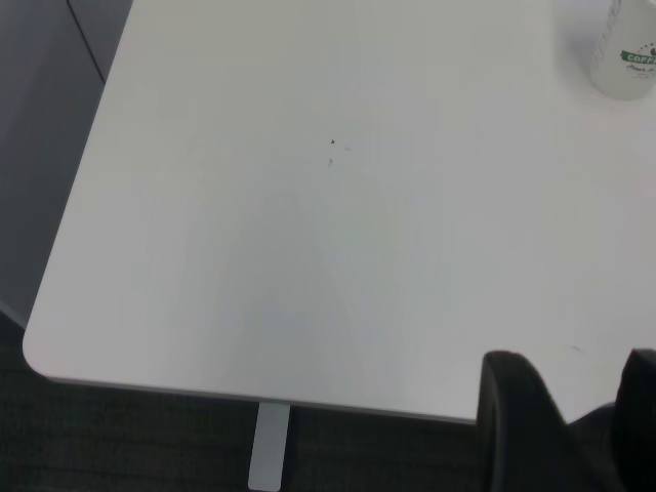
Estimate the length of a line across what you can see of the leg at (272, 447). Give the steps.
Physical size ≈ 6.1 cm
Opposite edges: (253, 445), (284, 449)
Size in the image = sqrt((284 - 253)^2 + (449 - 445)^2) = 31 px
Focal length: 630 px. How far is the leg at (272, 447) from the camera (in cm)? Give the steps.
Distance from the camera = focal length * physical size / size in the image = 630 * 6.1 / 31 = 124.0 cm
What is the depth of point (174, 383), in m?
0.472
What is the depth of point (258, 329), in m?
0.490
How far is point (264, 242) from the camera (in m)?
0.522
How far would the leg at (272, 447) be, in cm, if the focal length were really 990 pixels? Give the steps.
Distance from the camera = focal length * physical size / size in the image = 990 * 6.1 / 31 = 194.8 cm
